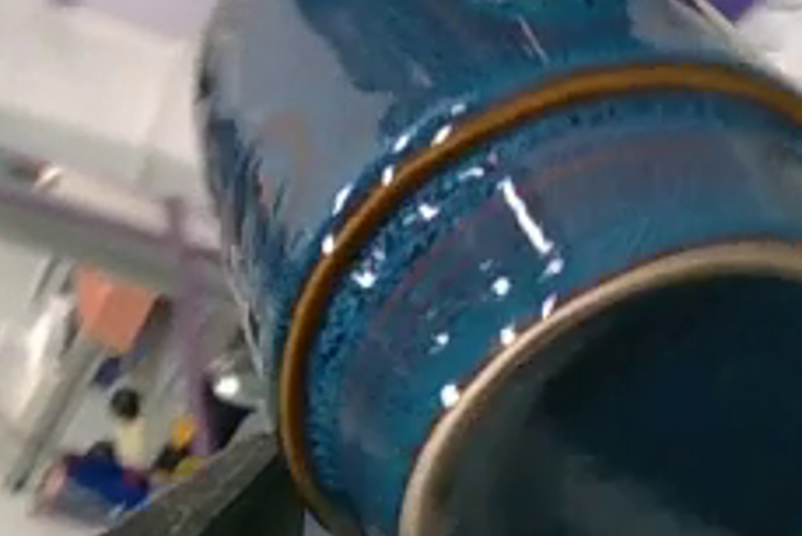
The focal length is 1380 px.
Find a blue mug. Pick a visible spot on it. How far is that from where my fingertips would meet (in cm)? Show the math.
Where the fingertips would meet: pixel (587, 452), depth ≈ 14.9 cm
Blue mug: pixel (586, 345), depth ≈ 10.0 cm
Ahead = object depth − fingertip depth = 10.0 − 14.9 = -4.9 cm
Right of the fingertips ≈ 0.0 cm
Down from the fingertips ≈ -1.4 cm
Total distance = √(ahead² + right² + down²) = √((-4.9)² + 0.0² + (-1.4)²) = 5.1 cm
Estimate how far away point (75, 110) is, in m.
0.50
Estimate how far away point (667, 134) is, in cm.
10.5
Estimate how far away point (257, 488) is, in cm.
12.8
